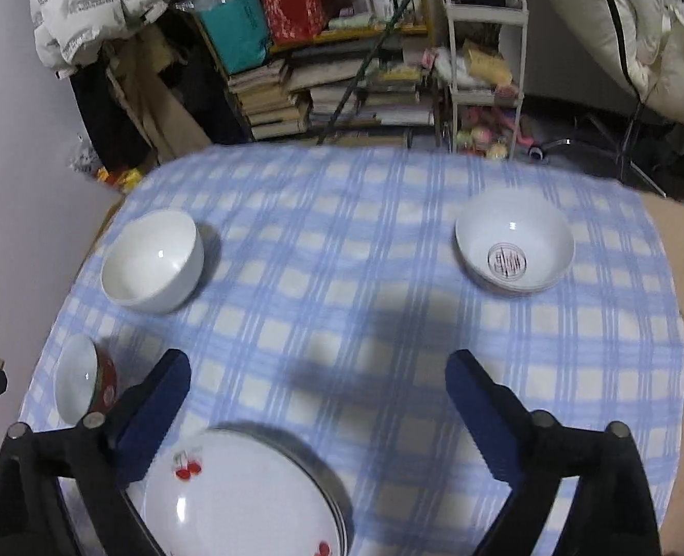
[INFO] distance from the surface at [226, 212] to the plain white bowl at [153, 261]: 119 mm
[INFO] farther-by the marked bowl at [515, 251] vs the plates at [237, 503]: 66 mm
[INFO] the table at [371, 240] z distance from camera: 335 mm
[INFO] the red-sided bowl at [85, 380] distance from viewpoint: 293 mm
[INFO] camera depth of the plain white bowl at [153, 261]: 356 mm
